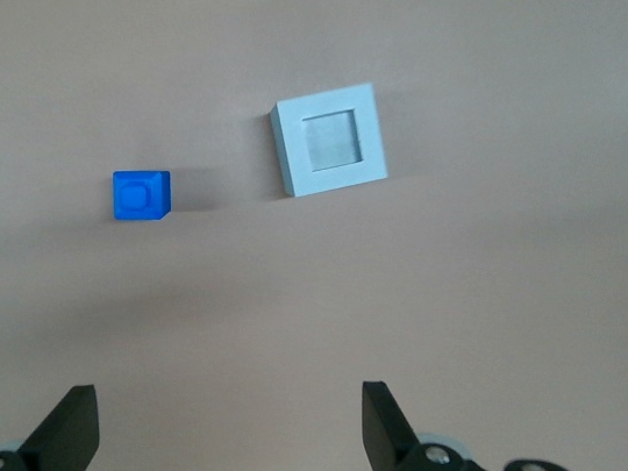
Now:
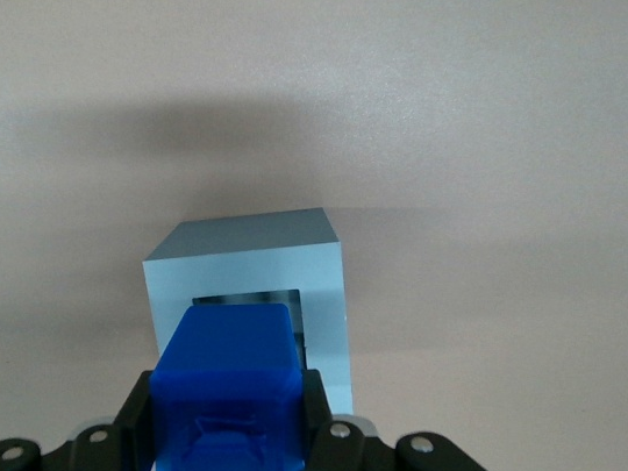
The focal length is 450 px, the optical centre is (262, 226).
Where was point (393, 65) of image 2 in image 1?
[379, 15]
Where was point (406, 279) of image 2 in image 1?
[400, 134]
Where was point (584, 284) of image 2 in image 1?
[497, 127]
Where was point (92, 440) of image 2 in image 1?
on the gripper
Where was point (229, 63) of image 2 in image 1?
[292, 20]
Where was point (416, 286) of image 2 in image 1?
[407, 138]
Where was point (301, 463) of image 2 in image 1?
on the gripper
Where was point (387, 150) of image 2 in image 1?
[381, 61]
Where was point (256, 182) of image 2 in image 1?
[312, 84]
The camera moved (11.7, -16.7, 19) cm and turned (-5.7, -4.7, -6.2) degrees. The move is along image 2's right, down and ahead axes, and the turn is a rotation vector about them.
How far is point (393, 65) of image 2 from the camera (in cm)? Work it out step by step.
In image 1: (379, 15)
Lens distortion: small
Without the rotation = (379, 15) rotated by (5.7, 4.7, 6.2) degrees = (454, -32)
Shift in y = -32 - 65 = -97 px
Pixels from centre = -32 - 226 = -258 px
Depth = (focal length · move down - pixels from centre · move ahead) / shift = (450 · (-16.7) - (-258) · 19) / (-97) = (-7515 - (-4902)) / (-97) = -2613 / (-97) = 26.9 cm
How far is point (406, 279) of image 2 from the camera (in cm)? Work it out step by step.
In image 1: (400, 134)
Lens distortion: small
Without the rotation = (400, 134) rotated by (5.7, 4.7, 6.2) degrees = (458, 101)
Shift in y = 101 - 279 = -178 px
Pixels from centre = 101 - 226 = -125 px
Depth = (focal length · move down - pixels from centre · move ahead) / shift = (450 · (-16.7) - (-125) · 19) / (-178) = (-7515 - (-2375)) / (-178) = -5140 / (-178) = 28.9 cm
